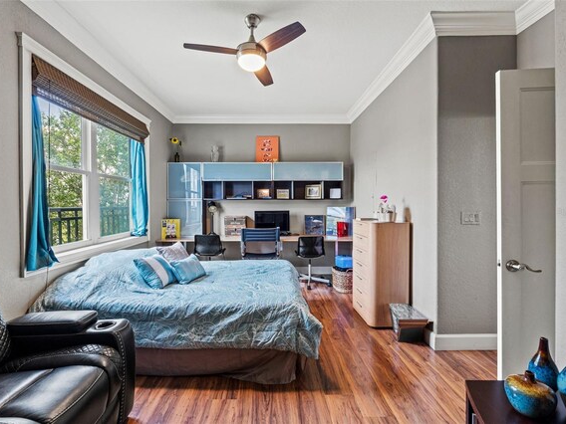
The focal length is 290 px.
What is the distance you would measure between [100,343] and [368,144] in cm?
397

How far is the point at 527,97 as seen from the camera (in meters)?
1.68

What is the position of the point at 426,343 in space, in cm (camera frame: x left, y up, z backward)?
(-132, -122, -269)

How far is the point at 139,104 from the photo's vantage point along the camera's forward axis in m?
3.69

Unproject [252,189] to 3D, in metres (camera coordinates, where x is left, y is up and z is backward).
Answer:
(0.54, 0.39, -5.02)

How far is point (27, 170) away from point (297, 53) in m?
2.55

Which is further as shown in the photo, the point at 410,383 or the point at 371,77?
the point at 371,77

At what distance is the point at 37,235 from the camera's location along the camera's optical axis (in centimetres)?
204

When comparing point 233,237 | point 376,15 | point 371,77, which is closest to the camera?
point 376,15

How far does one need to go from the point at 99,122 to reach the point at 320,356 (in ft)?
10.0

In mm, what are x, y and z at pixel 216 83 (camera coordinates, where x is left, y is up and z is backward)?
(843, 1631, -3605)

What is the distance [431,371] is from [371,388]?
1.89 ft

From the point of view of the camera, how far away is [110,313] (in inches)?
79.1

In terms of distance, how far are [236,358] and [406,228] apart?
2068 mm

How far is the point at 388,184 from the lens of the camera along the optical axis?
11.8ft

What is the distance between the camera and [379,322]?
3040 mm

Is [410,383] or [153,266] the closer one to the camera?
[410,383]

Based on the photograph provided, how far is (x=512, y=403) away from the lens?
40.4 inches

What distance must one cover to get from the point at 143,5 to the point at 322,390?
3.13 metres

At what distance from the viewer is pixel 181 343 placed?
1977 millimetres

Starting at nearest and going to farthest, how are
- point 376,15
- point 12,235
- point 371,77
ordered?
1. point 12,235
2. point 376,15
3. point 371,77

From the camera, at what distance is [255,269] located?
300 centimetres

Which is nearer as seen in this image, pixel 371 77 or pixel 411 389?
pixel 411 389
